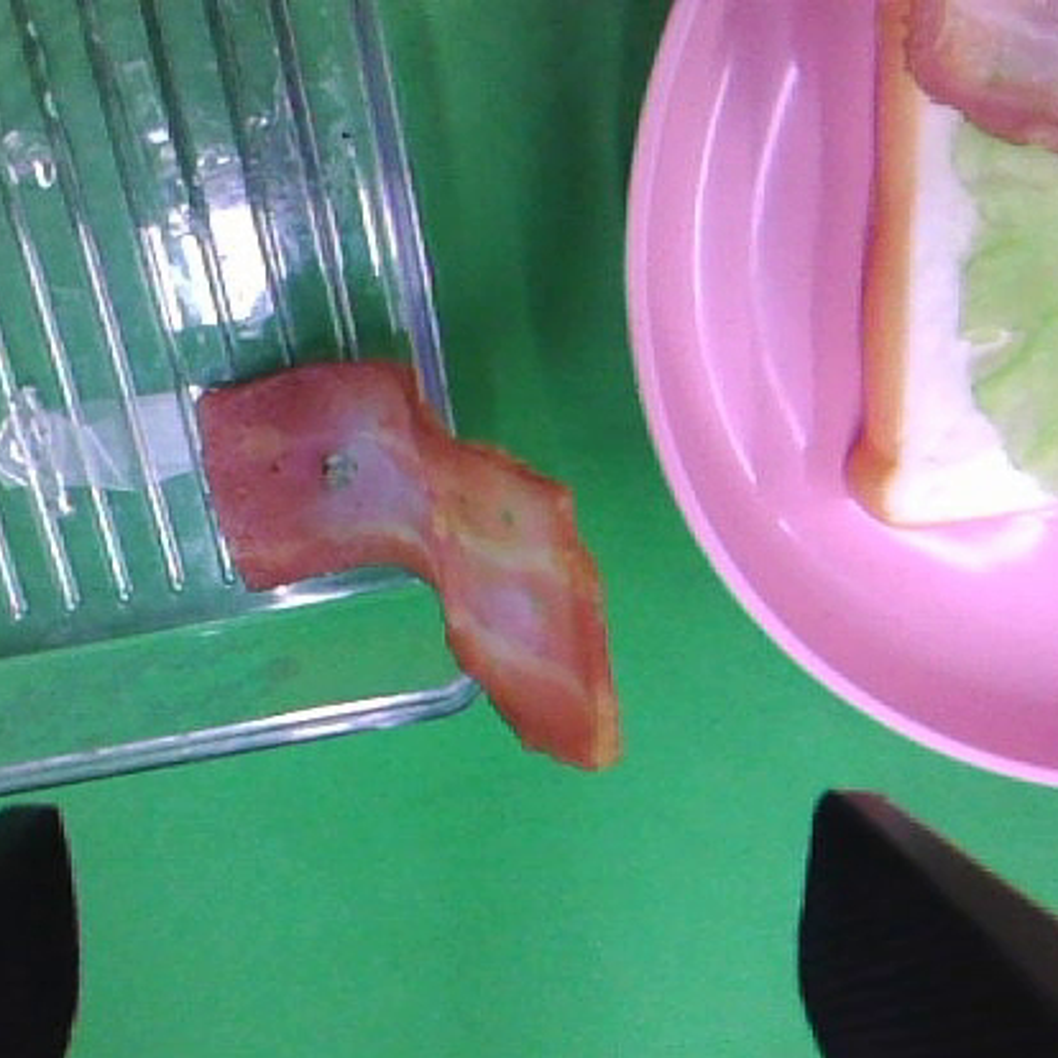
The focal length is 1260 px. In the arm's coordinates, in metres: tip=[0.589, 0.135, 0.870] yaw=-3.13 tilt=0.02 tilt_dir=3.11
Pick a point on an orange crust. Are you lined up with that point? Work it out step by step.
Orange crust: pixel (875, 458)
Spot straight below the gripper: (413, 542)
Error right in the picture ≈ 0.085 m
Error up in the picture ≈ 0.010 m
Picture right, in the arm's axes = (cos(yaw), sin(yaw)) = (cos(-3.13), sin(-3.13)) = (-1.000, -0.012)
Picture up, in the arm's axes = (-sin(yaw), cos(yaw)) = (0.012, -1.000)
Move = error right × picture right + error up × picture up = 0.085 × (-1.000, -0.012) + 0.010 × (0.012, -1.000) = (-0.085, -0.011) m
New position = tip + move = (0.589, 0.135) + (-0.085, -0.011) = (0.504, 0.124) m
Distance to move = √((-0.085)² + (-0.011)²) = 0.086 m
Lined up (within 0.02 m)? 0.086 ≥ 0.02, so no
